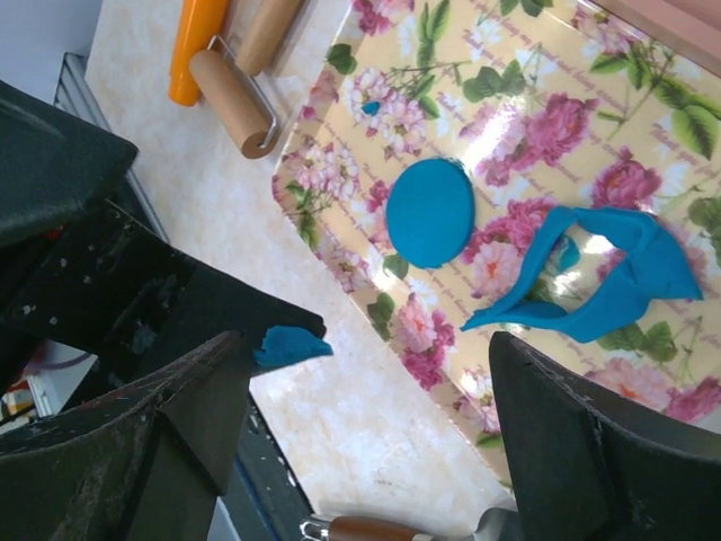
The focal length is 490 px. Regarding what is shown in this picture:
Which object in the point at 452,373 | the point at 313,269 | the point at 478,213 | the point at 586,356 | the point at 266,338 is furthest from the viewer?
the point at 313,269

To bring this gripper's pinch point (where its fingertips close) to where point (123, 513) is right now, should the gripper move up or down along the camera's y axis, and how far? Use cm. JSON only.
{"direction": "down", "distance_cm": 1.7}

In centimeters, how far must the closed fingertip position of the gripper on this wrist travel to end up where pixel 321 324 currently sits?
2.0

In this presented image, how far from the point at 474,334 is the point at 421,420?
0.078 meters

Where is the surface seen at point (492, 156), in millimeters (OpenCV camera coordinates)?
(73, -63, 267)

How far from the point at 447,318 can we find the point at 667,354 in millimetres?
119

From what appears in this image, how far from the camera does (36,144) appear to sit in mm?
82

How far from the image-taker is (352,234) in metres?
0.347

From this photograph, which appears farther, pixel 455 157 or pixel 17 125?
pixel 455 157

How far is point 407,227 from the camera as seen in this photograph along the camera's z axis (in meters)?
0.305

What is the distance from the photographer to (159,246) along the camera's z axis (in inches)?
7.66

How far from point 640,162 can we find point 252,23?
292 millimetres

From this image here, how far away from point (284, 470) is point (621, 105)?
1.239ft

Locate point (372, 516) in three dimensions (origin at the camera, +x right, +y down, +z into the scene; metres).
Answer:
(0.009, 0.185, 0.363)

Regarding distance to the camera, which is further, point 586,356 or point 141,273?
point 586,356

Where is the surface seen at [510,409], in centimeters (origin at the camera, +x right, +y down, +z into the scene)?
(3.9, 3.6, 12.5)

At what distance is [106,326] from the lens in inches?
7.38

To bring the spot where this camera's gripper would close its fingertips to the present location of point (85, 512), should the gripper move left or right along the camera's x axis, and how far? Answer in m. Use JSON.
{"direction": "left", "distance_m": 0.040}

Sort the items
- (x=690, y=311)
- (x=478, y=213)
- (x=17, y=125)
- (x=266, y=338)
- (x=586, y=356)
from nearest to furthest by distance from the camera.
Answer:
(x=17, y=125), (x=266, y=338), (x=690, y=311), (x=586, y=356), (x=478, y=213)

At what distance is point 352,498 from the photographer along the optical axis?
0.377 meters

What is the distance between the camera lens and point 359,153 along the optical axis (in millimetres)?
333

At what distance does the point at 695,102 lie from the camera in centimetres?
20.2

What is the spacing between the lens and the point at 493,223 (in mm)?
270

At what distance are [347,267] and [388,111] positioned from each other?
10.9 centimetres

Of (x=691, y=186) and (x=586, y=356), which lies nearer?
(x=691, y=186)

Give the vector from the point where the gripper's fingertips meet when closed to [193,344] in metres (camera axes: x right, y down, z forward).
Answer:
(-0.061, 0.004, 0.024)

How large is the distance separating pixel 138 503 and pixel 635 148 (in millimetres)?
235
